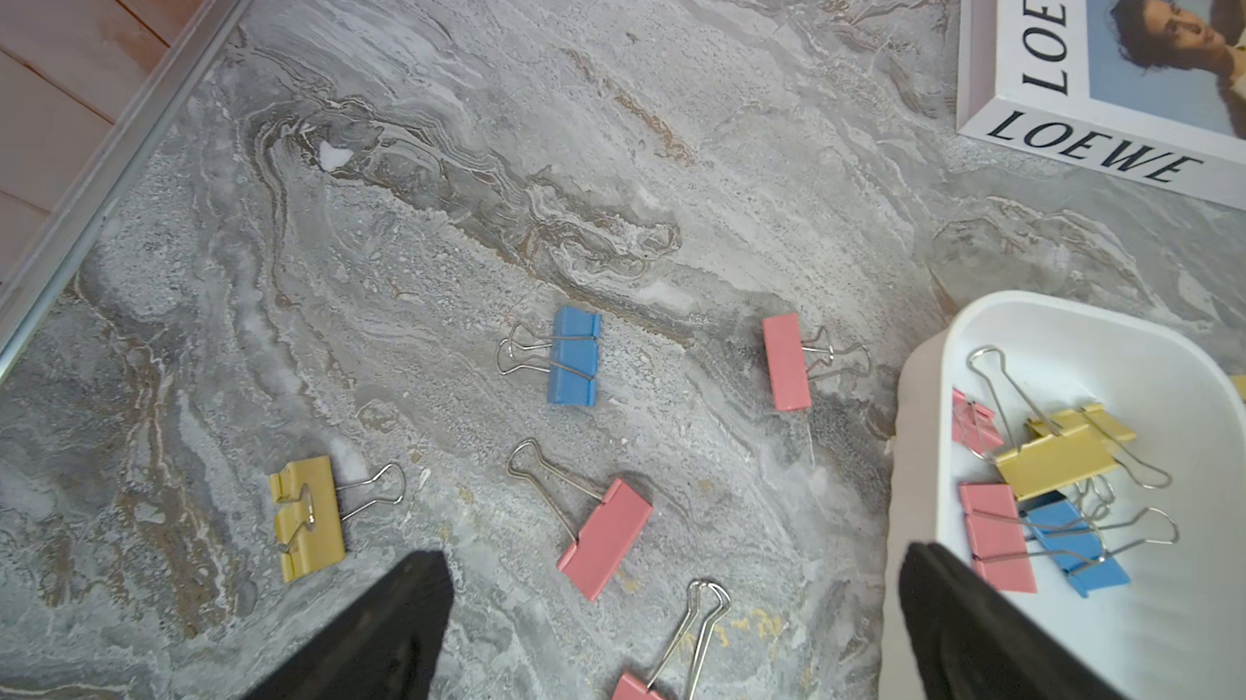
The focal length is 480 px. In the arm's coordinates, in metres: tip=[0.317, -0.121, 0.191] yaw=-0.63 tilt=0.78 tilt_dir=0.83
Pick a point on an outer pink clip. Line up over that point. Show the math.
Outer pink clip: pixel (612, 526)
Spot straight below the gripper: (642, 497)
Error right in the image ≈ -0.015 m
Error up in the image ≈ -0.013 m
Image right, in the arm's axes = (cos(yaw), sin(yaw)) = (cos(-0.63), sin(-0.63)) = (0.808, -0.589)
Image up, in the arm's axes = (-sin(yaw), cos(yaw)) = (0.589, 0.808)
Move = error right × image right + error up × image up = -0.015 × (0.808, -0.589) + (-0.013) × (0.589, 0.808) = (-0.020, -0.002) m
New position = tip + move = (0.317, -0.121) + (-0.020, -0.002) = (0.297, -0.123) m
Distance to move = √((-0.020)² + (-0.002)²) = 0.02010 m
Lined up already (within 0.02 m)? 0.02010 ≥ 0.02, so no
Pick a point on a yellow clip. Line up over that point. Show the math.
Yellow clip: pixel (308, 523)
Spot straight below the gripper: (642, 497)
Error right in the image ≈ -0.157 m
Error up in the image ≈ -0.008 m
Image right, in the arm's axes = (cos(yaw), sin(yaw)) = (cos(-0.63), sin(-0.63)) = (0.808, -0.589)
Image up, in the arm's axes = (-sin(yaw), cos(yaw)) = (0.589, 0.808)
Move = error right × image right + error up × image up = -0.157 × (0.808, -0.589) + (-0.008) × (0.589, 0.808) = (-0.132, 0.086) m
New position = tip + move = (0.317, -0.121) + (-0.132, 0.086) = (0.185, -0.035) m
Distance to move = √((-0.132)² + 0.086²) = 0.158 m
Lined up already (within 0.02 m)? 0.158 ≥ 0.02, so no
